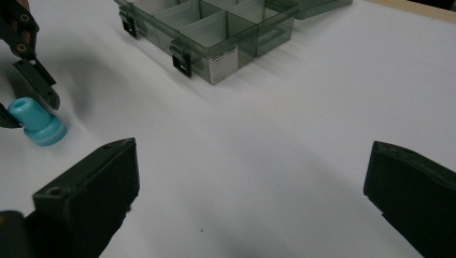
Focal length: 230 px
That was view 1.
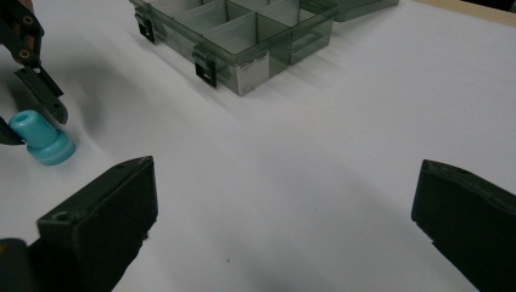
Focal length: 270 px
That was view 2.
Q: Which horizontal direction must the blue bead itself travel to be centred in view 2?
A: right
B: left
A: A: right
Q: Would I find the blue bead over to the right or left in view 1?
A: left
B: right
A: A: left
